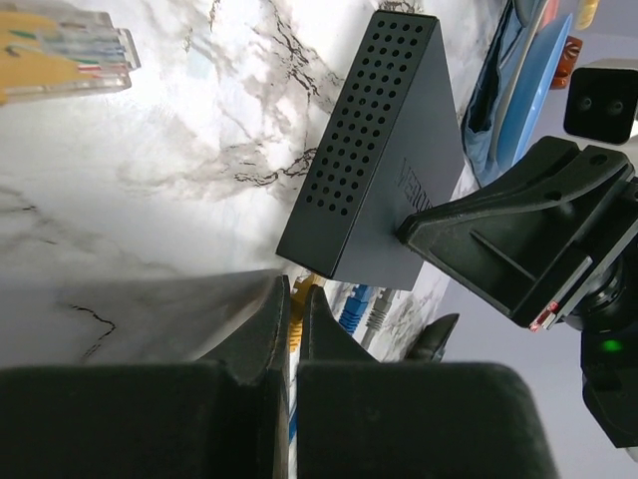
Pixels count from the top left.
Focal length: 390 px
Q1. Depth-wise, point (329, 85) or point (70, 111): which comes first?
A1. Point (70, 111)

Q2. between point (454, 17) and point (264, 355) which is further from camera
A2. Point (454, 17)

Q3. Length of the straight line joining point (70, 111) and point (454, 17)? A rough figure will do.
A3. 0.23 m

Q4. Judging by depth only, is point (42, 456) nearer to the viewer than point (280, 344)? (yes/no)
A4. Yes

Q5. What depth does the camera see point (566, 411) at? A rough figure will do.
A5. 0.67 m

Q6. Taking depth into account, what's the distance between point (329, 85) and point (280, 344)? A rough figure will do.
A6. 0.09 m

